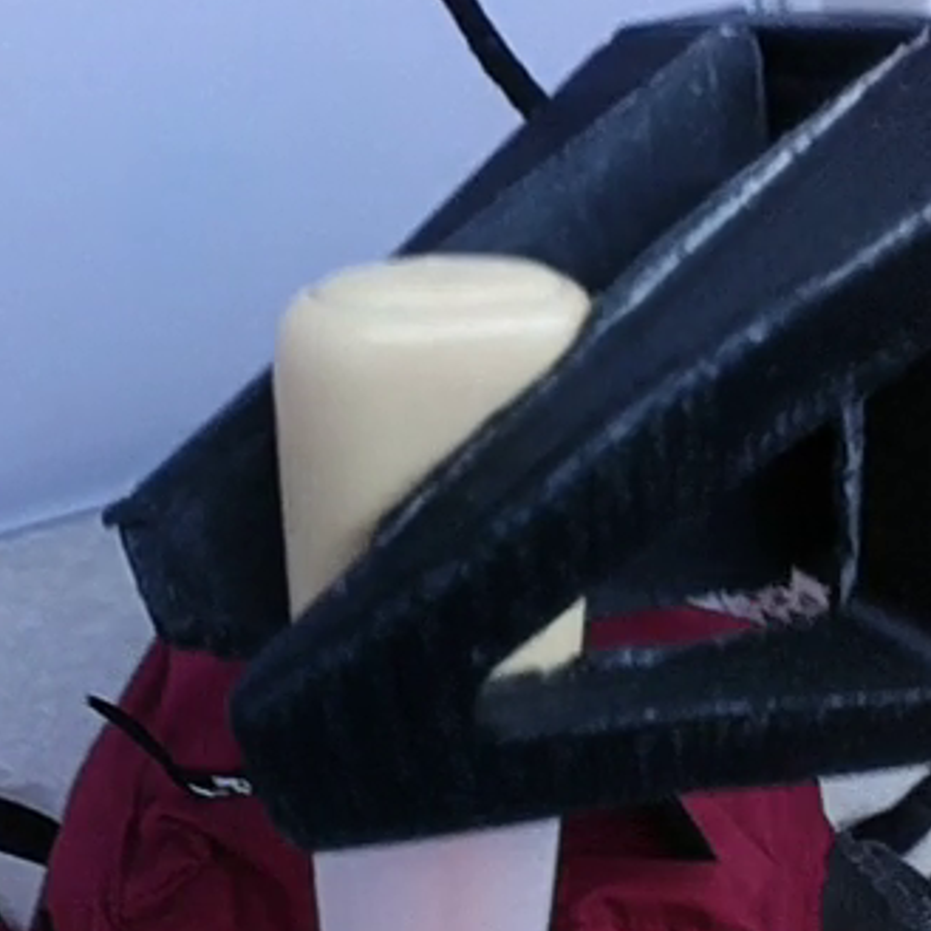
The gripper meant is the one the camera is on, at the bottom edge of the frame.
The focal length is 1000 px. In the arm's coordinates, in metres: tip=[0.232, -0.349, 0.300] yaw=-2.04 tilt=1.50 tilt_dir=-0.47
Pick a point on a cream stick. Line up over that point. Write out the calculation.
Cream stick: pixel (417, 394)
Going straight down, the gripper lands at: (402, 921)
Gap right in the picture ~ 0.000 m
Gap up in the picture ~ 0.001 m
Picture right, in the arm's axes = (cos(yaw), sin(yaw)) = (cos(-2.04), sin(-2.04)) = (-0.452, -0.892)
Picture up, in the arm's axes = (-sin(yaw), cos(yaw)) = (0.892, -0.452)
Move = gap right * picture right + gap up * picture up = 0.000 * (-0.452, -0.892) + 0.001 * (0.892, -0.452) = (0.001, 0.000) m
New position = tip + move = (0.232, -0.349) + (0.001, 0.000) = (0.233, -0.349) m
Distance to move = sqrt(0.001**2 + 0.000**2) = 0.001 m
Already lined up (within 0.02 m)? 0.001 < 0.02, so yes
